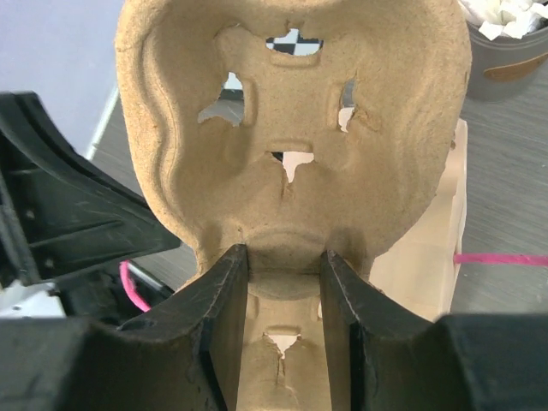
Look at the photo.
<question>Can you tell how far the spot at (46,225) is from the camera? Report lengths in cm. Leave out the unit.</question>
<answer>21.2</answer>
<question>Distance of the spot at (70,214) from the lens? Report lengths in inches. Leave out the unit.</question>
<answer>8.4</answer>
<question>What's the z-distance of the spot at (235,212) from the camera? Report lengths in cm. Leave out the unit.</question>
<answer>14.8</answer>
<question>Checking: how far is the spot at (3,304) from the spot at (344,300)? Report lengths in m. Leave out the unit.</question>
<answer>0.544</answer>
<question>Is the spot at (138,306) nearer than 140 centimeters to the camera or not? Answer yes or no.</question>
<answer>Yes.</answer>
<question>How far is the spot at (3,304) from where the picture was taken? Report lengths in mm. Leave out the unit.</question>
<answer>483</answer>
